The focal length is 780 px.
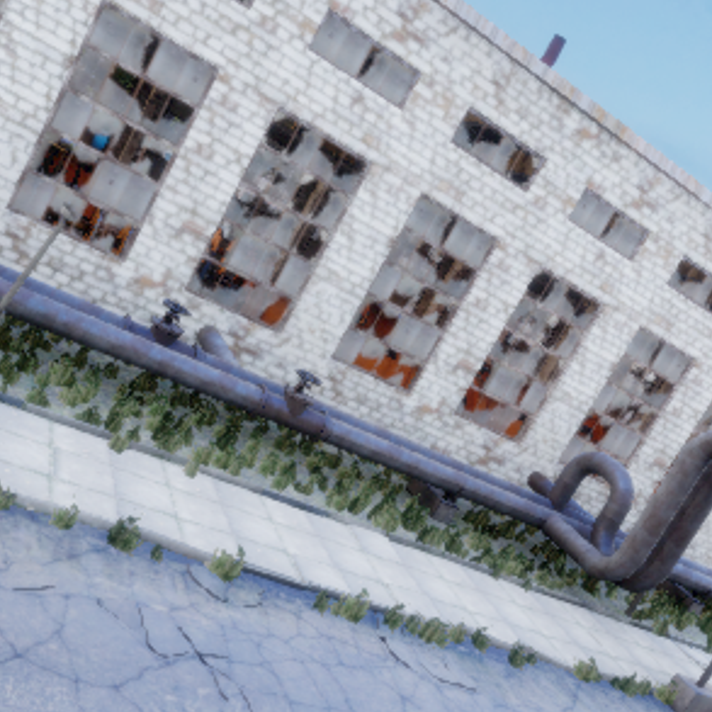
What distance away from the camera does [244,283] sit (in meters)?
24.8

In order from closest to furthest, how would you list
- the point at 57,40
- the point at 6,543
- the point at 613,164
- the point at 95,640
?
the point at 95,640 → the point at 6,543 → the point at 57,40 → the point at 613,164

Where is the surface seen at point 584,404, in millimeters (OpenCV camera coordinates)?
(7321, 1563, 25232)

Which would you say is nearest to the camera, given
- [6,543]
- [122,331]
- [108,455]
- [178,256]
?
[6,543]

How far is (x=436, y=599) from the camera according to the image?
1433 centimetres

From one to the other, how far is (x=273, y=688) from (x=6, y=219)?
1305 centimetres

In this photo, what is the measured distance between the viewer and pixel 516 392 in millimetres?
41524

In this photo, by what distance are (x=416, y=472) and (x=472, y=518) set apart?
9.34ft

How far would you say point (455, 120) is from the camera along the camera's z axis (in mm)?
20536

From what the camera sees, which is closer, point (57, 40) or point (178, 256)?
point (57, 40)

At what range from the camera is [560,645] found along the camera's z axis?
1548 cm

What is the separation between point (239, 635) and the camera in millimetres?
9766

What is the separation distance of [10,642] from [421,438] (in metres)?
16.8

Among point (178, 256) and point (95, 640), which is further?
point (178, 256)

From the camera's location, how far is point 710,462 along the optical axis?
18143mm

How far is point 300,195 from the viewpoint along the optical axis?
38.5 metres

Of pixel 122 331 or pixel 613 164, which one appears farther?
pixel 613 164

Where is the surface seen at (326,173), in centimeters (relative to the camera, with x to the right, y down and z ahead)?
(-144, -882, 3764)

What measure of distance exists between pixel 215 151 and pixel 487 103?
7370 millimetres

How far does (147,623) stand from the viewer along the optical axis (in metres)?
8.92

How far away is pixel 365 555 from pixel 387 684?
13.2 feet

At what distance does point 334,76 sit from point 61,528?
13.3m

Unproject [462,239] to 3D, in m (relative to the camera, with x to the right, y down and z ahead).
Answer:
(5.62, -6.17, 41.36)
